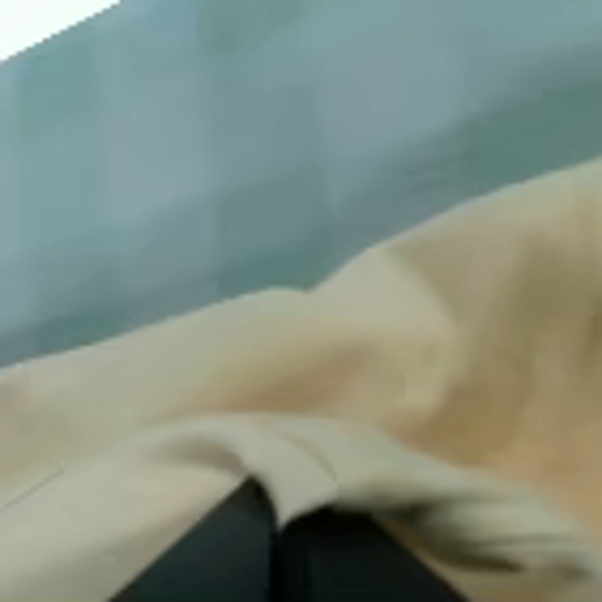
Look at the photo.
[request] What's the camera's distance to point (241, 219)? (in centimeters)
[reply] around 28.1 centimeters
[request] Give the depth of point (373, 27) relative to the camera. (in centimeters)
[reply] around 25.6 centimeters
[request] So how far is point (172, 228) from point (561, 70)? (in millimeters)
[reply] around 125 millimeters
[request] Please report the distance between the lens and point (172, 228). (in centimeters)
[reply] around 29.6 centimeters
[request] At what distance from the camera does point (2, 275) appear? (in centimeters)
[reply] around 34.2 centimeters
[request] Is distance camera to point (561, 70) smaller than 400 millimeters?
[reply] yep
